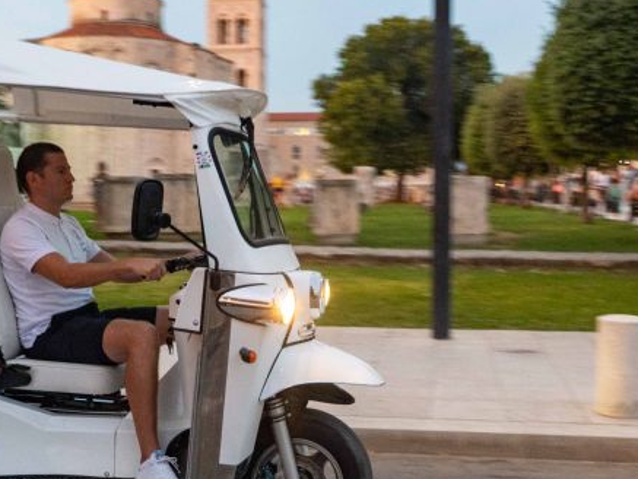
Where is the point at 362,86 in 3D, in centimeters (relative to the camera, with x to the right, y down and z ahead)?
(256, -896, 6356)

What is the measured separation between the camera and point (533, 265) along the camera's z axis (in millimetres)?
16908

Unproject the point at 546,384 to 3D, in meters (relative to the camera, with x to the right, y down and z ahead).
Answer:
(1.76, 1.13, 8.50)

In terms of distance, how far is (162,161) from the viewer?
74.8 metres

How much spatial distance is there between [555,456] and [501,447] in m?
0.33

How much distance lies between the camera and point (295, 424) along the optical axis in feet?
15.2

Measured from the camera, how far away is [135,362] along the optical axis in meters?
4.53

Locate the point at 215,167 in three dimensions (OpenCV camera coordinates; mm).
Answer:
(-441, -307, 4584)

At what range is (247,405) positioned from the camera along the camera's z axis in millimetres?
4454

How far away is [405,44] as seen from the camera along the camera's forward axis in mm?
71830

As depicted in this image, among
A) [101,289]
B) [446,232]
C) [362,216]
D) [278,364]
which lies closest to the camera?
[278,364]

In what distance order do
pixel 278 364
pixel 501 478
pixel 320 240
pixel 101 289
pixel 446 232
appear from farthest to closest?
pixel 320 240, pixel 101 289, pixel 446 232, pixel 501 478, pixel 278 364

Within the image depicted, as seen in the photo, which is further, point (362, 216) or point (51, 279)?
point (362, 216)

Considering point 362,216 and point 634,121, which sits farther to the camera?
point 362,216

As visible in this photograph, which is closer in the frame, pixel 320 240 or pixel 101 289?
pixel 101 289

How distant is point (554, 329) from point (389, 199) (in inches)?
2540

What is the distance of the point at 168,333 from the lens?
4738 millimetres

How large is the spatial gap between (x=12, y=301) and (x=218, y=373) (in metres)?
1.09

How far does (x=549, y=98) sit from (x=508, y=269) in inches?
371

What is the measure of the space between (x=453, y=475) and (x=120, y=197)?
15.9m

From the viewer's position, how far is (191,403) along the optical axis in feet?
14.9

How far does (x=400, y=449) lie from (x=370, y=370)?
7.98 ft

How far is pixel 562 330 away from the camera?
1142 cm
